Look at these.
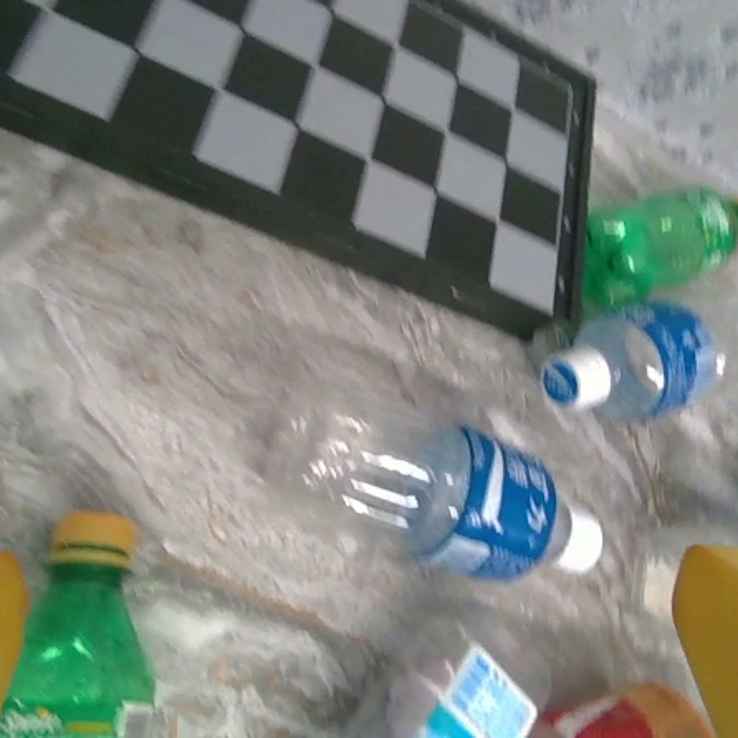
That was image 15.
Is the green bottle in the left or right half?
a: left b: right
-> b: right
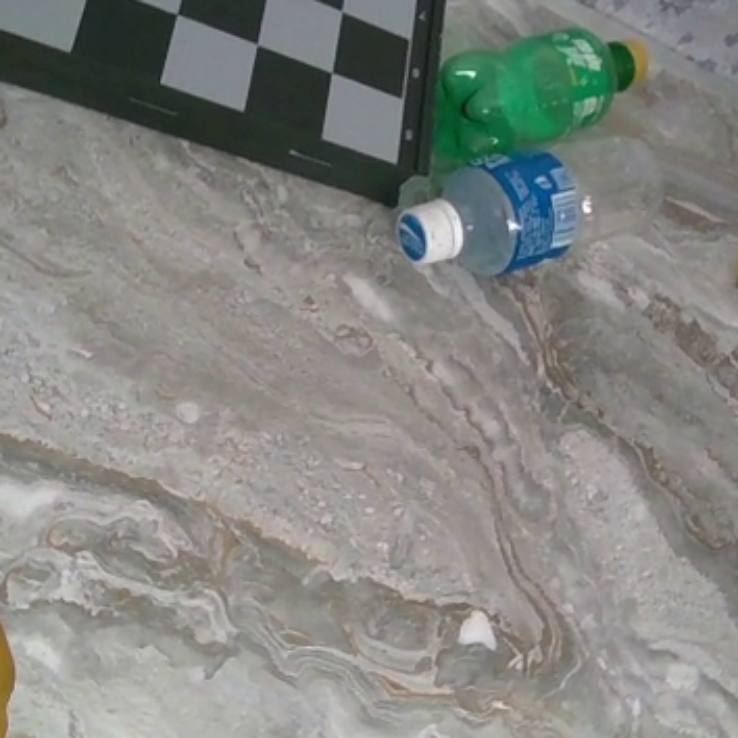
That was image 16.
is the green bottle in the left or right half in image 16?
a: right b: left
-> a: right
